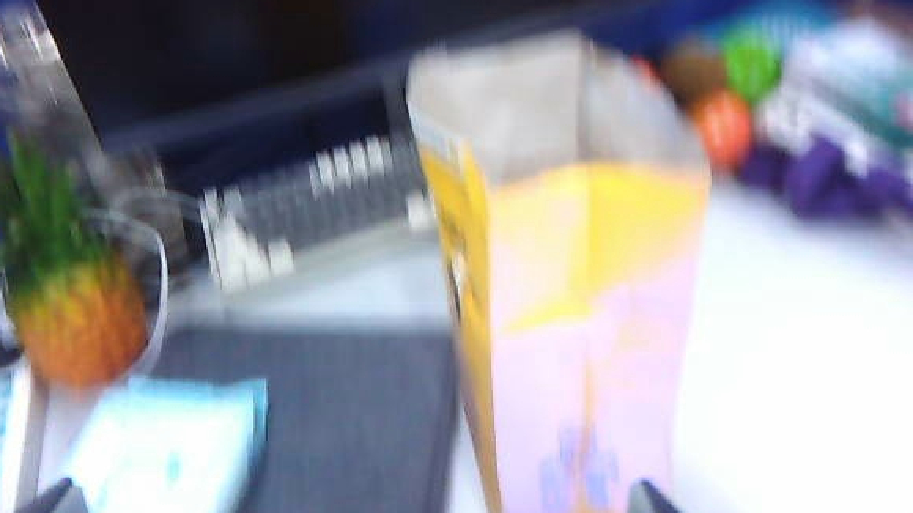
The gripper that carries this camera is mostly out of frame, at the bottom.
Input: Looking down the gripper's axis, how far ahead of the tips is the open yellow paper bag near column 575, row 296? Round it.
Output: 20 cm.
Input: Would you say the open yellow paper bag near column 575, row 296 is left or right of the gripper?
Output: Right.
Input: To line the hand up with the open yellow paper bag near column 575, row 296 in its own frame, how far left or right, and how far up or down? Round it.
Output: 8 cm right, 12 cm down.
